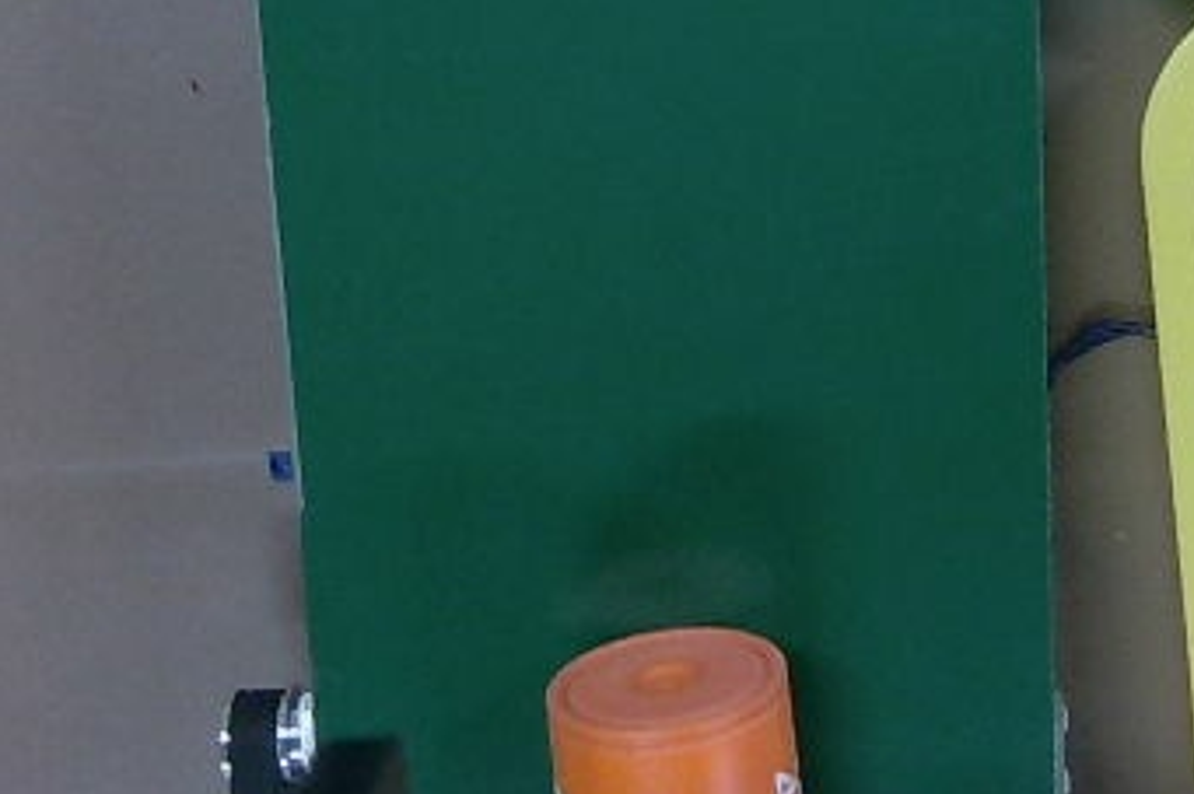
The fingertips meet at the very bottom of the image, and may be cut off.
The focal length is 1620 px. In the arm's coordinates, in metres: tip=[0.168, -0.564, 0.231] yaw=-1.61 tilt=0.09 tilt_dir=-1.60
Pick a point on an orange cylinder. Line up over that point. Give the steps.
Orange cylinder: at (670, 725)
Going straight down, the gripper lands at: (769, 409)
Offset right in the picture ~ -0.021 m
Offset up in the picture ~ -0.045 m
Picture right, in the arm's axes = (cos(yaw), sin(yaw)) = (cos(-1.61), sin(-1.61)) = (-0.039, -0.999)
Picture up, in the arm's axes = (-sin(yaw), cos(yaw)) = (0.999, -0.039)
Move = offset right * picture right + offset up * picture up = -0.021 * (-0.039, -0.999) + (-0.045) * (0.999, -0.039) = (-0.044, 0.023) m
New position = tip + move = (0.168, -0.564) + (-0.044, 0.023) = (0.124, -0.541) m
Distance to move = sqrt((-0.044)**2 + 0.023**2) = 0.050 m
Lined up already (within 0.02 m)? 0.050 >= 0.02, so no
